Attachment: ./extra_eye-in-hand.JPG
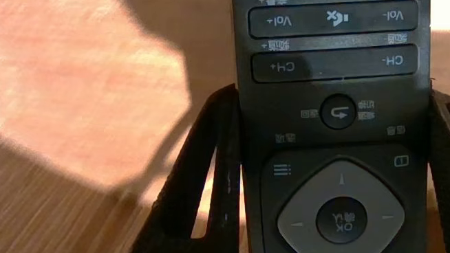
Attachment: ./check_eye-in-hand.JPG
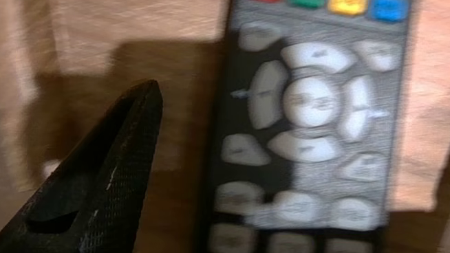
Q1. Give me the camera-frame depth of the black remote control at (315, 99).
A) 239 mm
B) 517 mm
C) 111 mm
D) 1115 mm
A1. C

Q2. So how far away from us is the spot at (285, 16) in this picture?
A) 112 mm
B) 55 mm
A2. A

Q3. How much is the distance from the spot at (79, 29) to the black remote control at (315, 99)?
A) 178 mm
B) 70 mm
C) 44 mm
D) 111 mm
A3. B

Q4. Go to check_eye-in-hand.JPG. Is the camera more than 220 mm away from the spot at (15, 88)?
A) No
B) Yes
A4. A

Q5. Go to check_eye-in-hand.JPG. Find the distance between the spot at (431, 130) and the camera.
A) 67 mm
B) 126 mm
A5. B

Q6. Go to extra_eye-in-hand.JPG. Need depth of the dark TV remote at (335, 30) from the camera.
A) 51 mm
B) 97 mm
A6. B

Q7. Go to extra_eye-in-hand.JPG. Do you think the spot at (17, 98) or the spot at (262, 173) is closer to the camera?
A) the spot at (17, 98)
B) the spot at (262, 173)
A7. B

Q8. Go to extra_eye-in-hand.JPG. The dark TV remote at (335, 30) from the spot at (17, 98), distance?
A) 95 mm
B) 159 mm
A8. B

